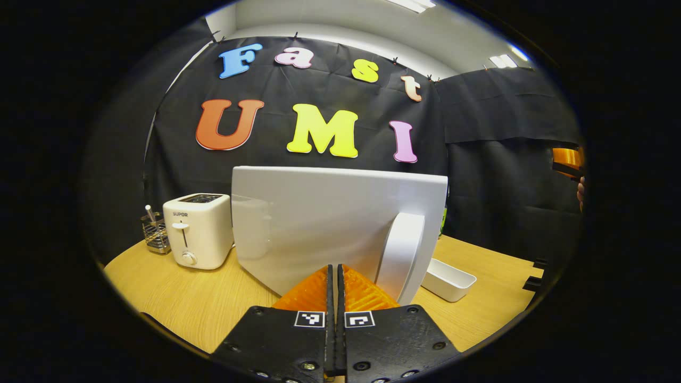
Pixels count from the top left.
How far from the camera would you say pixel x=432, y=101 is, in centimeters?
96.7 cm

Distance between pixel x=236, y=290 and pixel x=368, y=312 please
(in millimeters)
292 mm

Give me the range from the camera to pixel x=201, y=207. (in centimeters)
24.5 cm

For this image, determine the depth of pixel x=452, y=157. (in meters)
0.952 m

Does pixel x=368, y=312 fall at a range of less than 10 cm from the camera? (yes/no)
Yes

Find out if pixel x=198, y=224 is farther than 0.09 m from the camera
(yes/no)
Yes

